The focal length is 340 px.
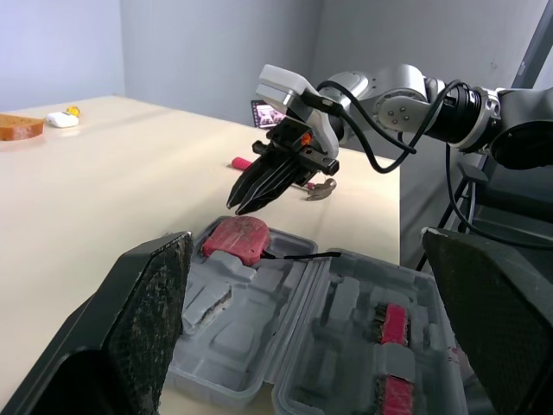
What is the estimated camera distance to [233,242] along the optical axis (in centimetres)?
33.7

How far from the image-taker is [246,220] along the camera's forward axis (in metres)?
0.37

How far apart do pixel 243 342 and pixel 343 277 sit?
4.88 inches

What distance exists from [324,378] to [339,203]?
0.30 m

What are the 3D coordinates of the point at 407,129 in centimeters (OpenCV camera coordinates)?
(13.1, -8.2, 34.8)

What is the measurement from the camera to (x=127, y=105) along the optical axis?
2.770ft

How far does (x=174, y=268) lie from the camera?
0.09m

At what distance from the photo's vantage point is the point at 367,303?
298mm

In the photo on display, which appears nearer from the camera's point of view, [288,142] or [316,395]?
[316,395]

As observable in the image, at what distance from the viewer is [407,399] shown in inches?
8.19

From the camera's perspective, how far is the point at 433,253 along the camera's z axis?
10.0 centimetres

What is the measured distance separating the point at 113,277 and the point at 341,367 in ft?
0.68

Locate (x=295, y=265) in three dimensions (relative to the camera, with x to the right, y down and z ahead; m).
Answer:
(0.014, 0.054, 0.325)

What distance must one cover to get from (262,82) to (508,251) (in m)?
0.27

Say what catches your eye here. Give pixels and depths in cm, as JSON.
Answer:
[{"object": "hammer", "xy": [320, 188], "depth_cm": 51.4}, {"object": "tape measure", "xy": [235, 239], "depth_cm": 34.0}]

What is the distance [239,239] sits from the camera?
1.117 feet

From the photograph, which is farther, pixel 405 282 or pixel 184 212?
pixel 184 212

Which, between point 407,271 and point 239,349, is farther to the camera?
point 407,271
